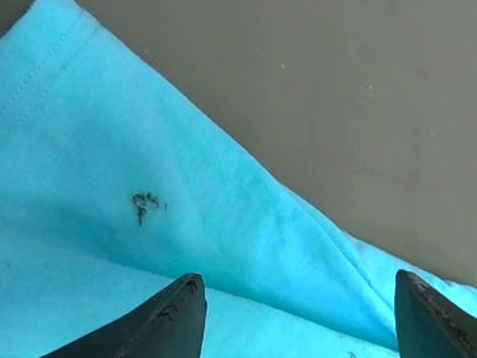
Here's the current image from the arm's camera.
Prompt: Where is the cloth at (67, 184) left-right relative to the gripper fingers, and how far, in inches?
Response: left: 3 in

